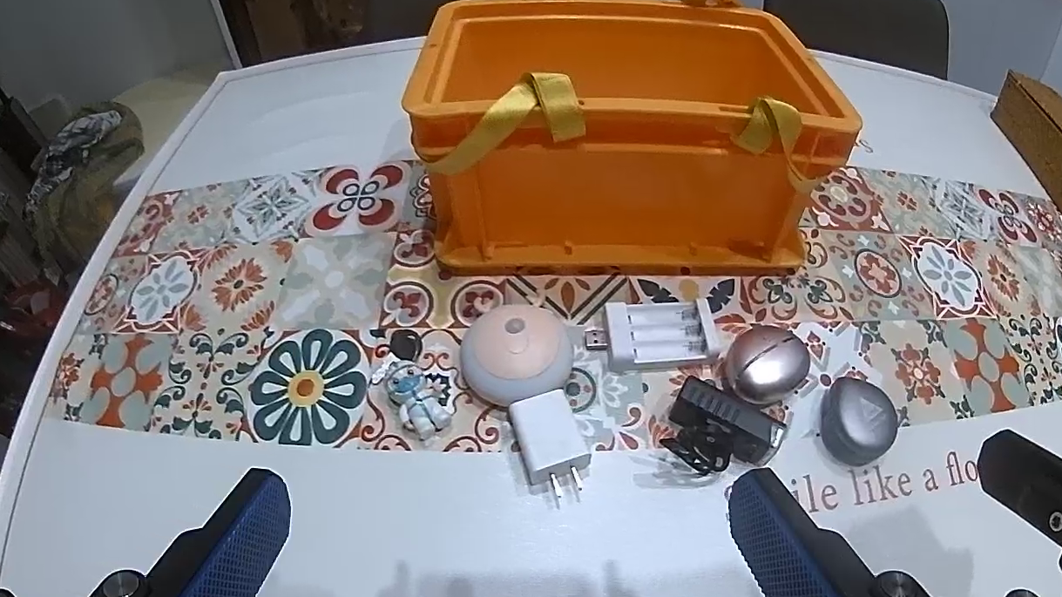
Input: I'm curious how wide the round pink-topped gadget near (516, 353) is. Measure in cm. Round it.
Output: 7 centimeters
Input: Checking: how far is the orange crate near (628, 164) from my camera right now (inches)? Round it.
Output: 13 inches
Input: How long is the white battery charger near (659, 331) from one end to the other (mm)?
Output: 89 millimeters
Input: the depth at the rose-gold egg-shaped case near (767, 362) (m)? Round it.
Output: 0.31 meters
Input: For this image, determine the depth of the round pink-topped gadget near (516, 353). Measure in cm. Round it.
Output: 33 centimeters
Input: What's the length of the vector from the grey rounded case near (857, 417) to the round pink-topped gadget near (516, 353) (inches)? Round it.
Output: 9 inches
